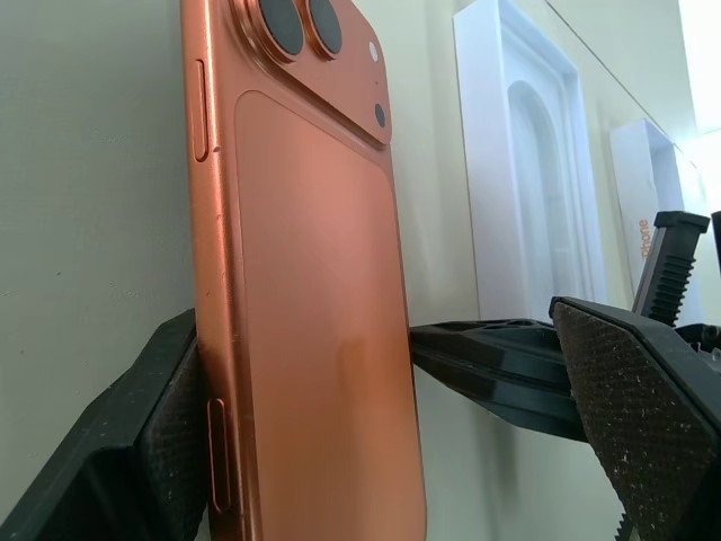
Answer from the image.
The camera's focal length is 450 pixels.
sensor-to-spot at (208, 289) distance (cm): 7.4
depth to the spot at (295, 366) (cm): 8.5
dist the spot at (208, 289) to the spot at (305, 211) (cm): 3.2
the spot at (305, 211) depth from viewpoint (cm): 9.8
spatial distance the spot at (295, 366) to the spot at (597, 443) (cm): 5.8
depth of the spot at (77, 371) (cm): 8.0
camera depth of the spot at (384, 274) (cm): 12.7
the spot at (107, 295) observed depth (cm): 8.6
